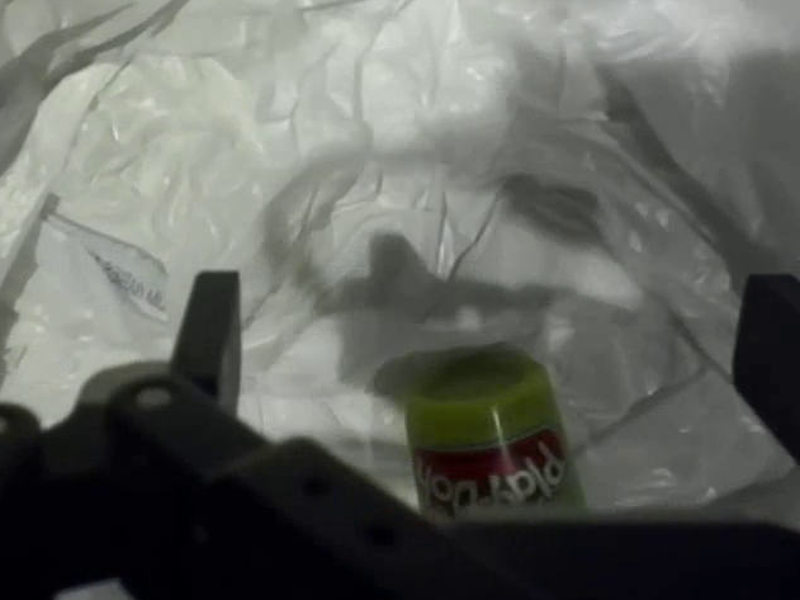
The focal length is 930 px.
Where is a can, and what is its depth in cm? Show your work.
Location: (491, 454)
Endpoints: (411, 448), (562, 423)
Span in the image = sqrt((562 - 411)**2 + (448 - 423)**2) = 153 px
True span ~ 3.7 cm
Distance from the camera = focal length * true span / span in the image = 930 * 3.7 / 153 = 22.5 cm
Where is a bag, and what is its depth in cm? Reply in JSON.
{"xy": [496, 33], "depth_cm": 22.6}
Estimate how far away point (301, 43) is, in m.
0.235
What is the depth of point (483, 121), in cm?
23.2
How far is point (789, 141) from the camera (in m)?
0.207
